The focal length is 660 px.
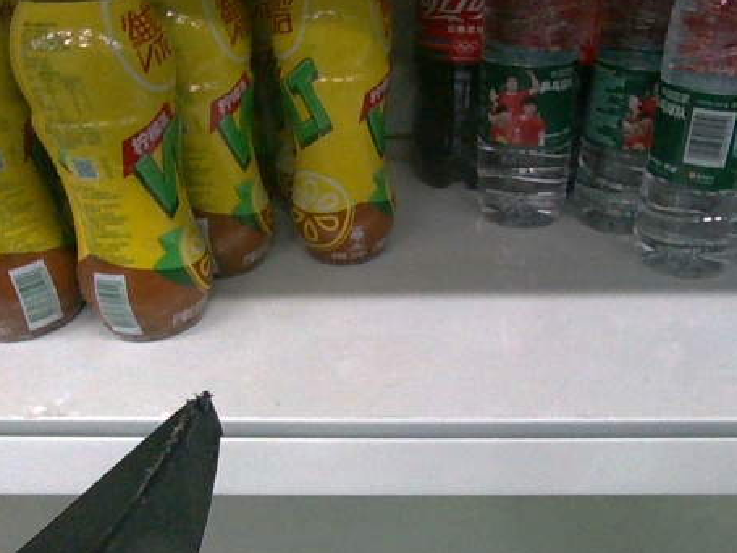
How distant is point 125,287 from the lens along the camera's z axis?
33.9 centimetres

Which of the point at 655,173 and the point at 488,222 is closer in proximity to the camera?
the point at 655,173

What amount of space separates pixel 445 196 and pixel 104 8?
29.5 cm

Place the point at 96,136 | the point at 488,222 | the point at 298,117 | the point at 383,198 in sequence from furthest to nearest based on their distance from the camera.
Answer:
1. the point at 488,222
2. the point at 383,198
3. the point at 298,117
4. the point at 96,136

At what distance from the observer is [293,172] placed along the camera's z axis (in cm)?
42.1

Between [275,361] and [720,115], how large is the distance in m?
0.27

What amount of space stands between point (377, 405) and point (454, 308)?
93 millimetres

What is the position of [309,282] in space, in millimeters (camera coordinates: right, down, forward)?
(-36, 4, 411)

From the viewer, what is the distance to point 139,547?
0.255ft

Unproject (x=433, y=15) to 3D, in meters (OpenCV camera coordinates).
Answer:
(0.046, -0.186, 0.459)

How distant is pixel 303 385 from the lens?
328 millimetres

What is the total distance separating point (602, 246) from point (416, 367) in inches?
7.19

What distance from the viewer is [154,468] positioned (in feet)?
0.27

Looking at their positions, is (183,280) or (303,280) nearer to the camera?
(183,280)

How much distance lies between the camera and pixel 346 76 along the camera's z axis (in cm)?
35.9

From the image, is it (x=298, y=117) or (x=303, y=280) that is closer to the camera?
(x=298, y=117)

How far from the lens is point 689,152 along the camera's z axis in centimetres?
35.6

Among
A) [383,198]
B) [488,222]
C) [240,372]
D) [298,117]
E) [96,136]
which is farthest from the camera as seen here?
[488,222]

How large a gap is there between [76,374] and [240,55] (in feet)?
0.62

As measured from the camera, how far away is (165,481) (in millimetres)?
82

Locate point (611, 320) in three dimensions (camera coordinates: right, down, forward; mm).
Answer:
(139, 26, 363)

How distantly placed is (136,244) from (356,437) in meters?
0.14

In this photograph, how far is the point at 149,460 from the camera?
84 millimetres
